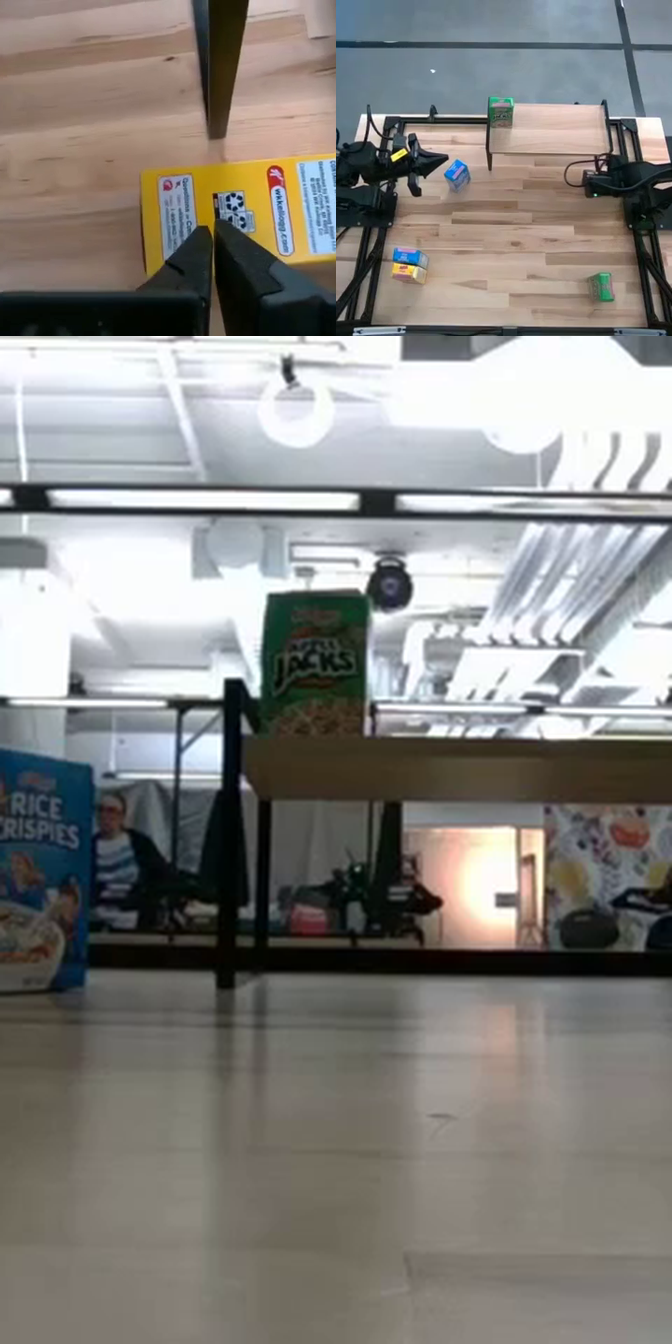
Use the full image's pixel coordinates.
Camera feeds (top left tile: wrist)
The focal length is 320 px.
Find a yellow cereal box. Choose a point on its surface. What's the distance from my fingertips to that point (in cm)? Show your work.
Where the fingertips would meet: at (213, 232), depth ~ 10.9 cm
Yellow cereal box: at (306, 201), depth ~ 13.9 cm
Forward = object depth - fingertip depth = 13.9 - 10.9 = 3.0 cm
Right of the fingertips ~ 4.3 cm
Down from the fingertips ~ -0.8 cm
Total distance = sqrt(forward**2 + right**2 + down**2) = sqrt(3.0**2 + 4.3**2 + (-0.8)**2) = 5.3 cm
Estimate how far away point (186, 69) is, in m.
0.215
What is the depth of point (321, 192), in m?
0.139
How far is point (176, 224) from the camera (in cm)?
13.7
